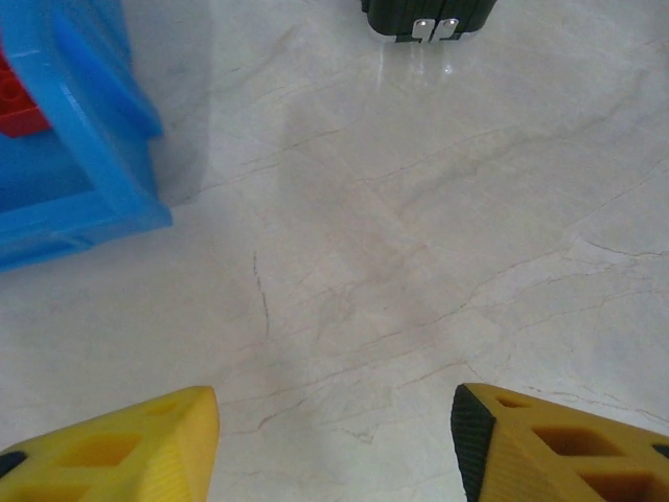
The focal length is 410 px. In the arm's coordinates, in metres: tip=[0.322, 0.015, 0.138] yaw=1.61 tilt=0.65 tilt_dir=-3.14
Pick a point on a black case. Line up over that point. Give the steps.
Black case: at (423, 16)
Spot straight below the gripper: (328, 364)
Error right in the image ≈ 0.050 m
Error up in the image ≈ 0.173 m
Image right, in the arm's axes = (cos(yaw), sin(yaw)) = (cos(1.61), sin(1.61)) = (-0.039, 0.999)
Image up, in the arm's axes = (-sin(yaw), cos(yaw)) = (-0.999, -0.039)
Move = error right * image right + error up * image up = 0.050 * (-0.039, 0.999) + 0.173 * (-0.999, -0.039) = (-0.175, 0.043) m
New position = tip + move = (0.322, 0.015) + (-0.175, 0.043) = (0.147, 0.058) m
Length of the move = sqrt((-0.175)^2 + 0.043^2) = 0.180 m
Lined up already (within 0.02 m)? 0.180 >= 0.02, so no
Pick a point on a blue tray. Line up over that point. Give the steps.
Blue tray: at (94, 136)
Spot straight below the gripper: (328, 364)
Error right in the image ≈ -0.082 m
Error up in the image ≈ 0.084 m
Image right, in the arm's axes = (cos(yaw), sin(yaw)) = (cos(1.61), sin(1.61)) = (-0.039, 0.999)
Image up, in the arm's axes = (-sin(yaw), cos(yaw)) = (-0.999, -0.039)
Move = error right * image right + error up * image up = -0.082 * (-0.039, 0.999) + 0.084 * (-0.999, -0.039) = (-0.081, -0.085) m
New position = tip + move = (0.322, 0.015) + (-0.081, -0.085) = (0.241, -0.070) m
Length of the move = sqrt((-0.081)^2 + (-0.085)^2) = 0.117 m
Lined up already (within 0.02 m)? 0.117 >= 0.02, so no
